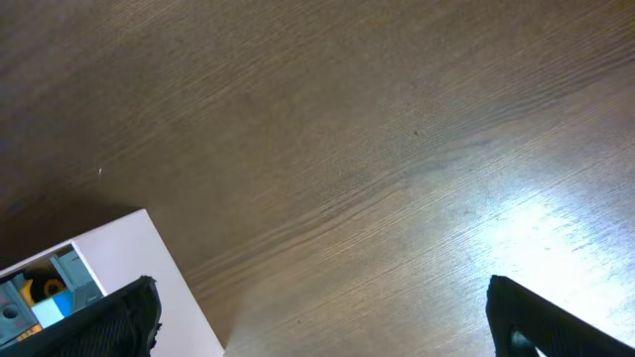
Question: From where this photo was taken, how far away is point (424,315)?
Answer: I'd say 0.353 m.

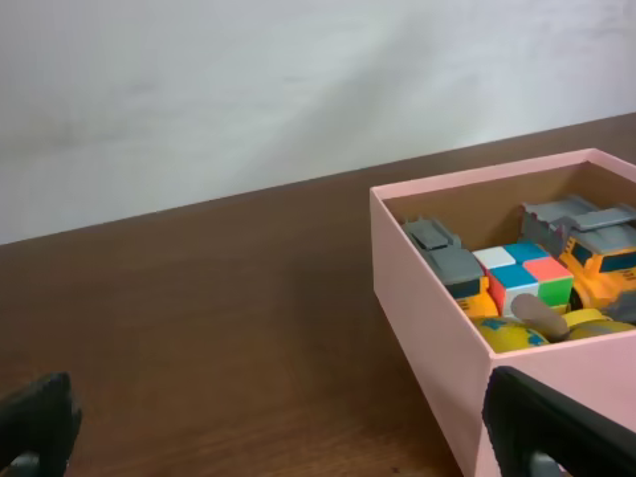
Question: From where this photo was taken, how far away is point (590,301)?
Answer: I'd say 0.309 m.

